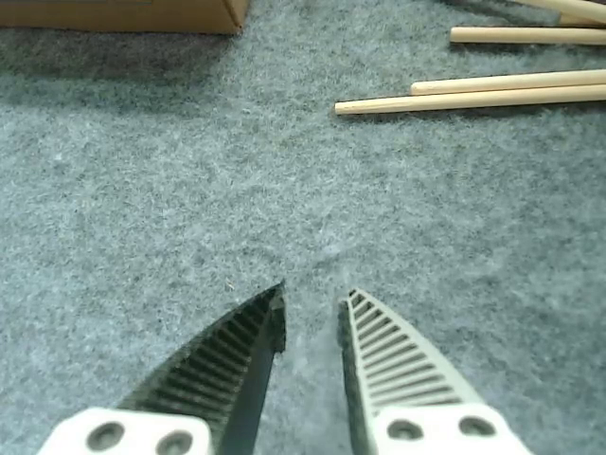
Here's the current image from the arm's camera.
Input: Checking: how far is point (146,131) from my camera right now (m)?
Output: 0.188 m.
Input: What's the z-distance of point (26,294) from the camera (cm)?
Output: 17.8 cm.
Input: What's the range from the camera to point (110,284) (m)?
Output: 0.172 m.
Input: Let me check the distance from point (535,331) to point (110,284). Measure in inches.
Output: 6.2 in.
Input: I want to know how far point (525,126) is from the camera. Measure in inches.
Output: 6.3 in.
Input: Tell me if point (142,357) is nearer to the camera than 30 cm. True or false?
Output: True.
